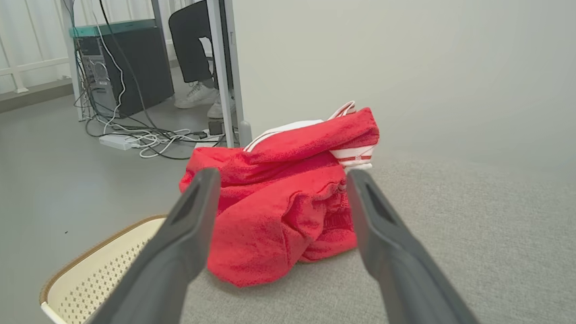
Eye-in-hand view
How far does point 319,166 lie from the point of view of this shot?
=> Roughly 303 mm
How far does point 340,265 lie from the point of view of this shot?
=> Roughly 288 mm
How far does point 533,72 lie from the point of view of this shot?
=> Roughly 602 mm
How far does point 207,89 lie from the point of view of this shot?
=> Roughly 1966 mm
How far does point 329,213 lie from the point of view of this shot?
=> Roughly 297 mm
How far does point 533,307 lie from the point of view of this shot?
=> Roughly 233 mm
